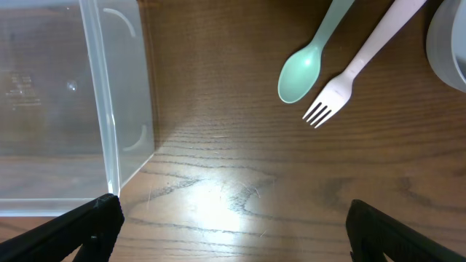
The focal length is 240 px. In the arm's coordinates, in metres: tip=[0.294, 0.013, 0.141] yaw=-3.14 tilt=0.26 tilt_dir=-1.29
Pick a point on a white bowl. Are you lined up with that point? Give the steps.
White bowl: at (445, 44)
Spot straight below the gripper: (242, 137)
Error right in the image ≈ 0.162 m
Error up in the image ≈ 0.087 m
Image right, in the arm's axes = (cos(yaw), sin(yaw)) = (cos(-3.14), sin(-3.14)) = (-1.000, -0.002)
Image up, in the arm's axes = (-sin(yaw), cos(yaw)) = (0.002, -1.000)
Move = error right × image right + error up × image up = 0.162 × (-1.000, -0.002) + 0.087 × (0.002, -1.000) = (-0.162, -0.087) m
New position = tip + move = (0.294, 0.013) + (-0.162, -0.087) = (0.132, -0.074) m
Distance to move = √((-0.162)² + (-0.087)²) = 0.184 m
Lined up (within 0.02 m)? 0.184 ≥ 0.02, so no
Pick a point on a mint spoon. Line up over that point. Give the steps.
Mint spoon: at (301, 68)
Spot straight below the gripper: (242, 137)
Error right in the image ≈ 0.055 m
Error up in the image ≈ 0.070 m
Image right, in the arm's axes = (cos(yaw), sin(yaw)) = (cos(-3.14), sin(-3.14)) = (-1.000, -0.002)
Image up, in the arm's axes = (-sin(yaw), cos(yaw)) = (0.002, -1.000)
Move = error right × image right + error up × image up = 0.055 × (-1.000, -0.002) + 0.070 × (0.002, -1.000) = (-0.055, -0.070) m
New position = tip + move = (0.294, 0.013) + (-0.055, -0.070) = (0.239, -0.057) m
Distance to move = √((-0.055)² + (-0.070)²) = 0.089 m
Already lined up (within 0.02 m)? 0.089 ≥ 0.02, so no
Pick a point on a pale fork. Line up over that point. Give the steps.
Pale fork: at (333, 97)
Spot straight below the gripper: (242, 137)
Error right in the image ≈ 0.086 m
Error up in the image ≈ 0.043 m
Image right, in the arm's axes = (cos(yaw), sin(yaw)) = (cos(-3.14), sin(-3.14)) = (-1.000, -0.002)
Image up, in the arm's axes = (-sin(yaw), cos(yaw)) = (0.002, -1.000)
Move = error right × image right + error up × image up = 0.086 × (-1.000, -0.002) + 0.043 × (0.002, -1.000) = (-0.086, -0.043) m
New position = tip + move = (0.294, 0.013) + (-0.086, -0.043) = (0.208, -0.030) m
Distance to move = √((-0.086)² + (-0.043)²) = 0.096 m
Already lined up (within 0.02 m)? 0.096 ≥ 0.02, so no
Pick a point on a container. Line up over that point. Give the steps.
Container: at (76, 130)
Spot straight below the gripper: (242, 137)
Error right in the image ≈ -0.184 m
Error up in the image ≈ 0.002 m
Image right, in the arm's axes = (cos(yaw), sin(yaw)) = (cos(-3.14), sin(-3.14)) = (-1.000, -0.002)
Image up, in the arm's axes = (-sin(yaw), cos(yaw)) = (0.002, -1.000)
Move = error right × image right + error up × image up = -0.184 × (-1.000, -0.002) + 0.002 × (0.002, -1.000) = (0.184, -0.002) m
New position = tip + move = (0.294, 0.013) + (0.184, -0.002) = (0.478, 0.011) m
Distance to move = √(0.184² + (-0.002)²) = 0.184 m
Already lined up (within 0.02 m)? 0.184 ≥ 0.02, so no
